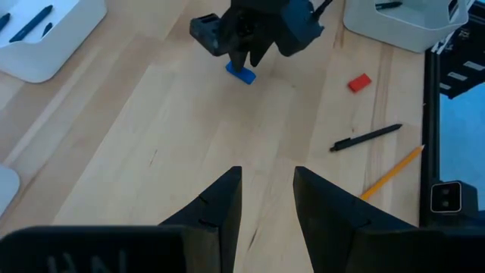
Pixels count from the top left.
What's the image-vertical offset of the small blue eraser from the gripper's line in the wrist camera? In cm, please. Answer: up by 1.4 centimetres
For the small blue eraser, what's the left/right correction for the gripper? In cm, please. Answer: left by 0.8 centimetres
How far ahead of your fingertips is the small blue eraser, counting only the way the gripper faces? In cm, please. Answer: 32.1 centimetres
